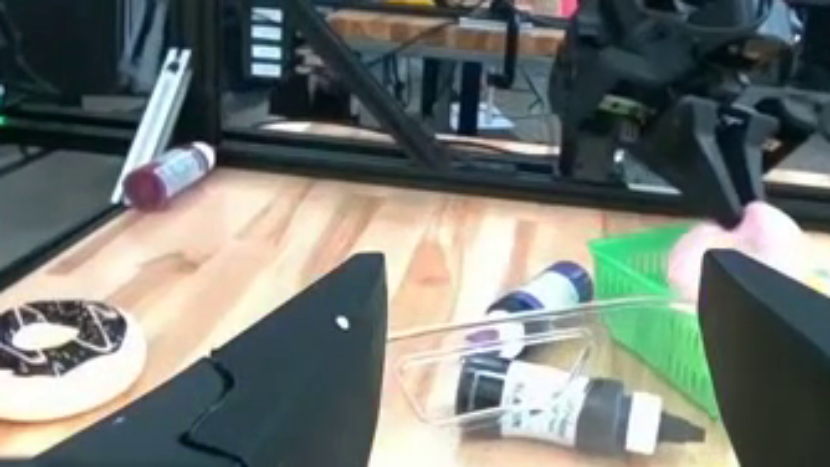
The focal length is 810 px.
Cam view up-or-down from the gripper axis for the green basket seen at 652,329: Down.
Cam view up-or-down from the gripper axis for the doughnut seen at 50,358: Down.
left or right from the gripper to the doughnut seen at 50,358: Left.
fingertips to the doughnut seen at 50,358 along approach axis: 226 millimeters.
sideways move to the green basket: Right by 82 millimeters.
